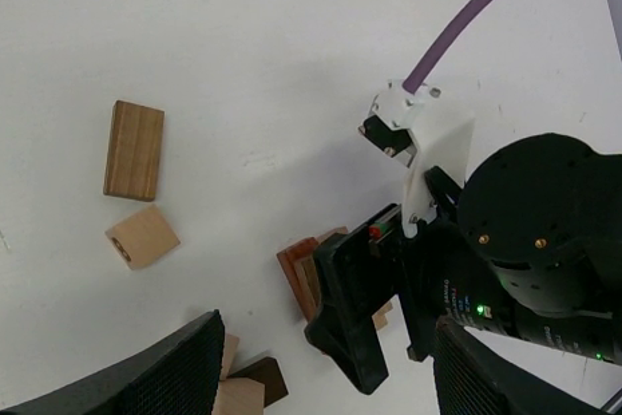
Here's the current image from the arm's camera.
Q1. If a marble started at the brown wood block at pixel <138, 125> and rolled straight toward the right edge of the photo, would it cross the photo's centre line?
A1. Yes.

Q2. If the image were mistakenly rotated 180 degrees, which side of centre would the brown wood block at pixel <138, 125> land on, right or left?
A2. Right.

